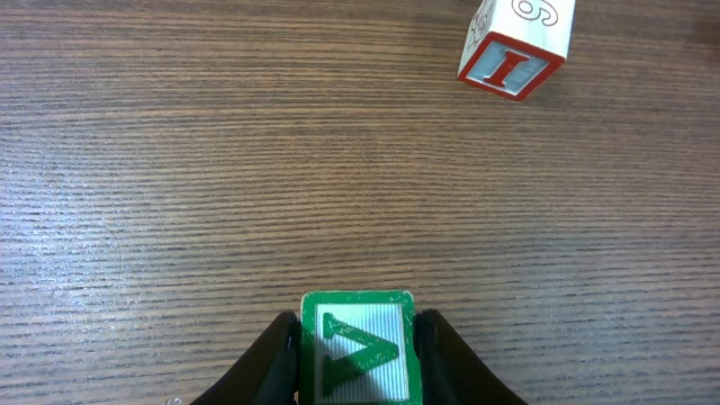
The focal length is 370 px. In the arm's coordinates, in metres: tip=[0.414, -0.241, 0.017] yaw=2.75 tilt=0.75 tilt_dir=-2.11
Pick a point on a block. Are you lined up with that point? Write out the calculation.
Block: pixel (521, 28)
Spot straight below the gripper: (358, 332)
Offset right in the picture ≈ 0.056 m
Offset up in the picture ≈ 0.100 m
Picture right, in the arm's axes = (cos(yaw), sin(yaw)) = (cos(2.75), sin(2.75)) = (-0.924, 0.382)
Picture up, in the arm's axes = (-sin(yaw), cos(yaw)) = (-0.382, -0.924)
Move = offset right · picture right + offset up · picture up = 0.056 · (-0.924, 0.382) + 0.100 · (-0.382, -0.924) = (-0.090, -0.071) m
New position = tip + move = (0.414, -0.241) + (-0.090, -0.071) = (0.324, -0.312) m
Distance to move = √((-0.090)² + (-0.071)²) = 0.115 m
Lined up (within 0.02 m)? 0.115 ≥ 0.02, so no
